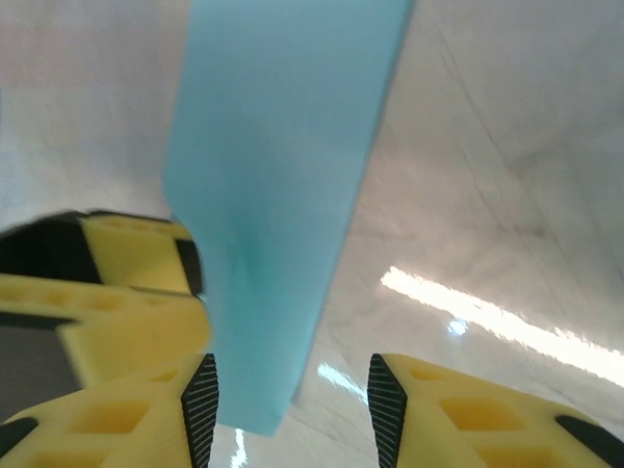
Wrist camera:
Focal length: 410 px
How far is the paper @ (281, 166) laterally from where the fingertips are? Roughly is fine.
left 4 mm
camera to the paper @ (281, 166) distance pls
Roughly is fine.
~164 mm
